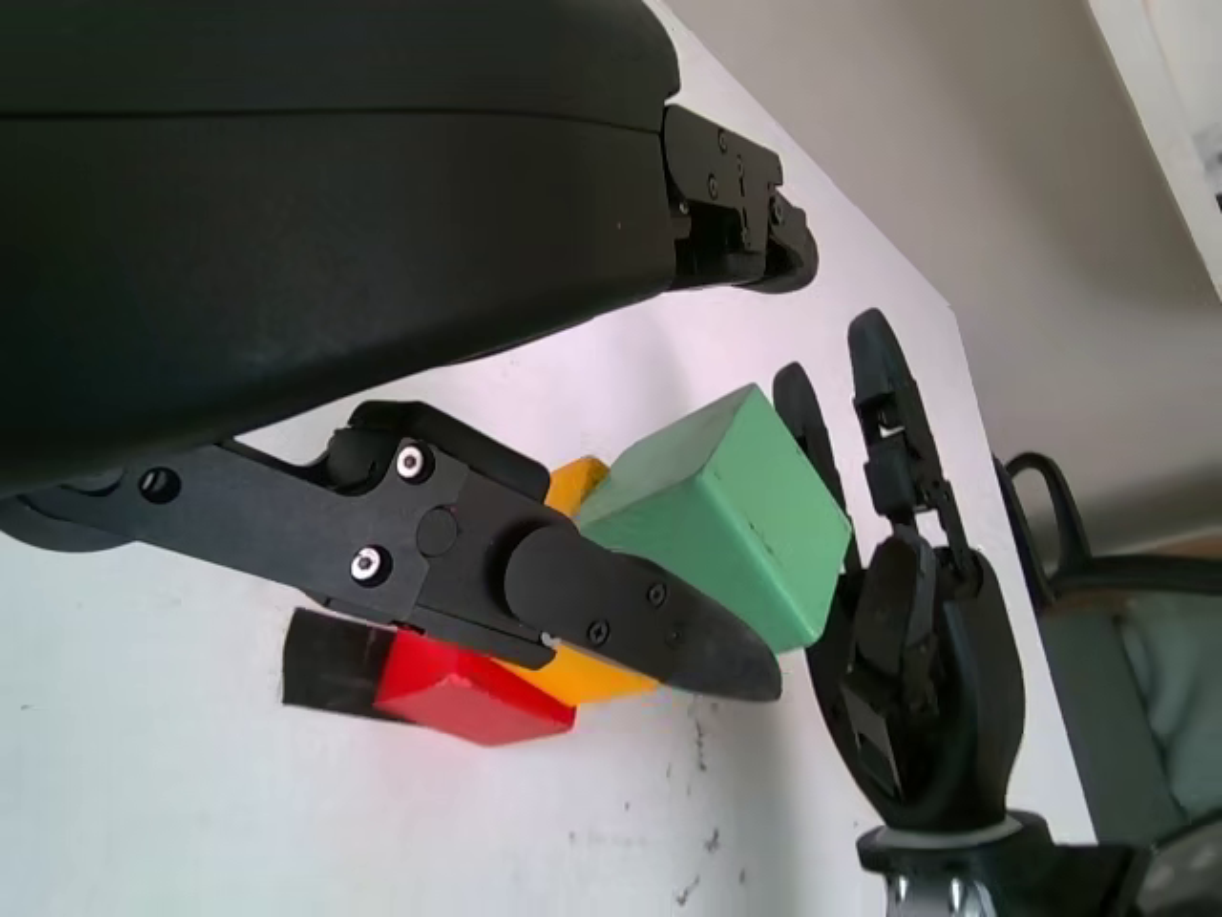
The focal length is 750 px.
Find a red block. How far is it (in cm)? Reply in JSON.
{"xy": [440, 686], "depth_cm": 21.3}
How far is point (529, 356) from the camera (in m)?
0.33
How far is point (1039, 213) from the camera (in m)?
0.80
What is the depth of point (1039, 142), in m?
0.72
